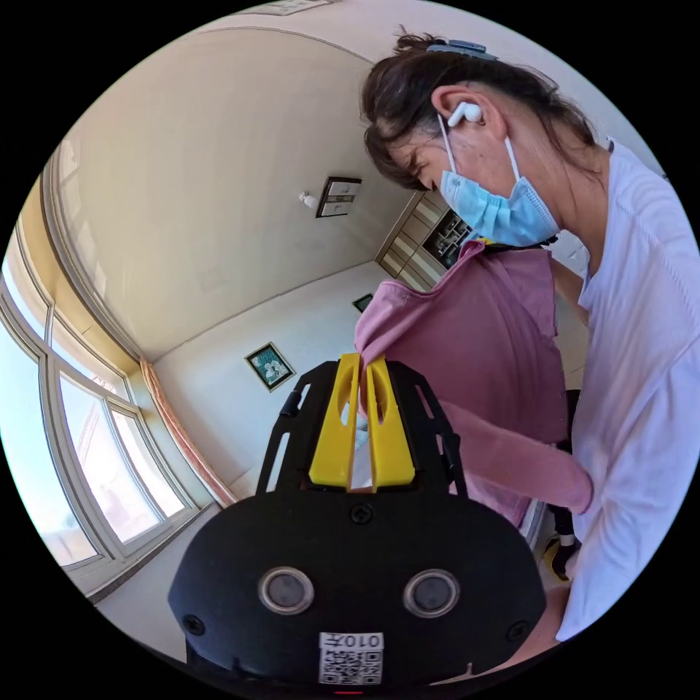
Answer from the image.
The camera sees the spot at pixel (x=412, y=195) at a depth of 309.4 centimeters.
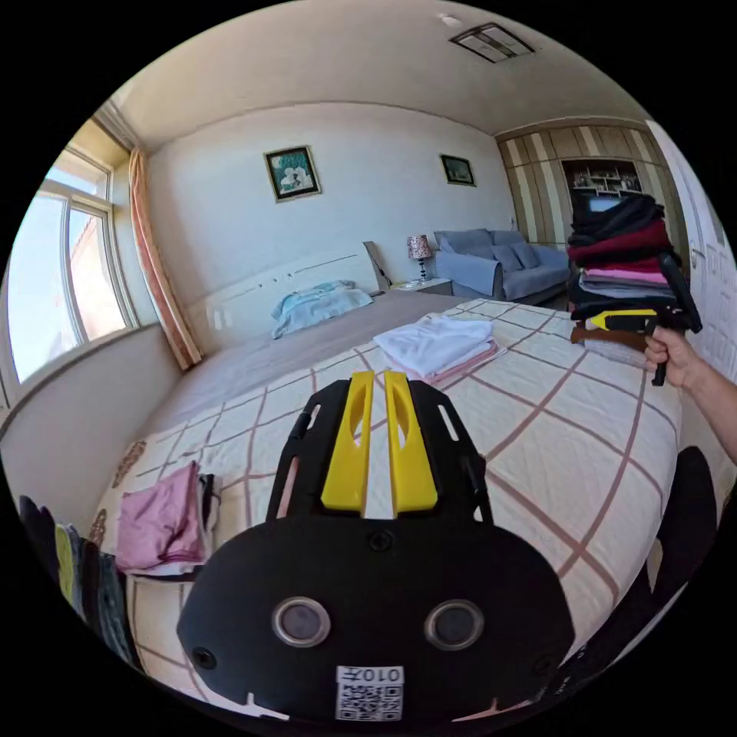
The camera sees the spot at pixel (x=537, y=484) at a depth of 22.5 centimeters.
